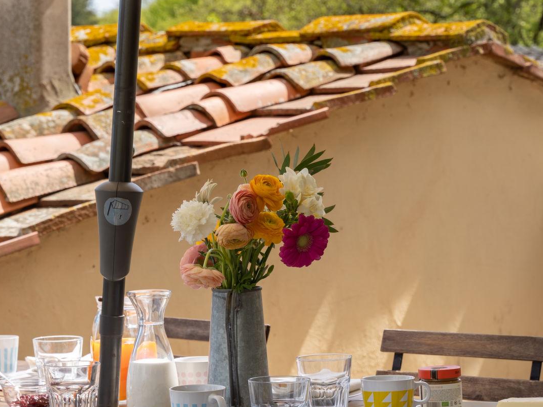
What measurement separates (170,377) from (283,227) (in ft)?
1.55

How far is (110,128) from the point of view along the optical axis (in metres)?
5.51

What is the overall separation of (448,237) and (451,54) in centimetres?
99

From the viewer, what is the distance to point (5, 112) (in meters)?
6.60

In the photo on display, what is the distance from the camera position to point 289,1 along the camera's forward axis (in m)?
25.8

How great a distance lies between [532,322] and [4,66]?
10.8ft

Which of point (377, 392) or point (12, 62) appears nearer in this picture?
point (377, 392)

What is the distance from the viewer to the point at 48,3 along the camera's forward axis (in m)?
6.68

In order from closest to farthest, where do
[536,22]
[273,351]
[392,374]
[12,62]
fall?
[392,374], [273,351], [12,62], [536,22]

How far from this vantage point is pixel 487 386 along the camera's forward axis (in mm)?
3853

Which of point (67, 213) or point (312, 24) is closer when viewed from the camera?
point (67, 213)

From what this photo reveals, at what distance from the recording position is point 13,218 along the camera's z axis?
4745mm

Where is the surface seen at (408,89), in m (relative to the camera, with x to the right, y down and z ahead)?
(0.69, -0.57, 6.29)

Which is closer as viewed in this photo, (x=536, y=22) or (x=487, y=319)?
(x=487, y=319)

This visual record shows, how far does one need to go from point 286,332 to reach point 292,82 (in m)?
1.22

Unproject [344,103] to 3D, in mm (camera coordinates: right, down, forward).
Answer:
(334, -459, 5759)

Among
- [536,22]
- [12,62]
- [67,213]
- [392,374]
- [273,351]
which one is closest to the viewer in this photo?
[392,374]

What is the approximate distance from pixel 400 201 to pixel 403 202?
0.03 meters

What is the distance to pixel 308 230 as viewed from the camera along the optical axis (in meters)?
2.98

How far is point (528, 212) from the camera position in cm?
722

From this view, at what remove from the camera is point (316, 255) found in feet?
9.87

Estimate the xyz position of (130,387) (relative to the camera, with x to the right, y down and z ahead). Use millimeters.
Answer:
(-341, 447, 3095)

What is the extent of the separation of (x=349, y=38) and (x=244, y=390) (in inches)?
168
